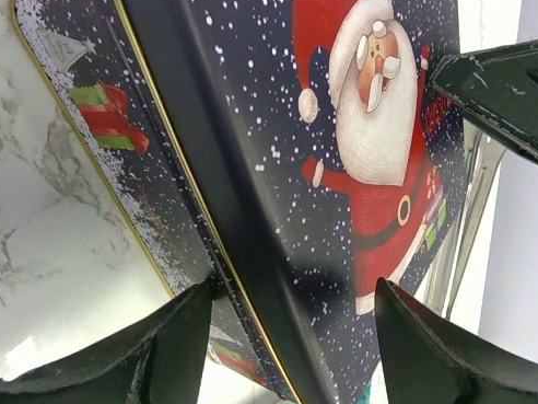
Q1. State the distance between the gripper fingertips and the lid at (x=290, y=304).
A1. The separation between the fingertips and the lid at (x=290, y=304) measures 1.1 inches.

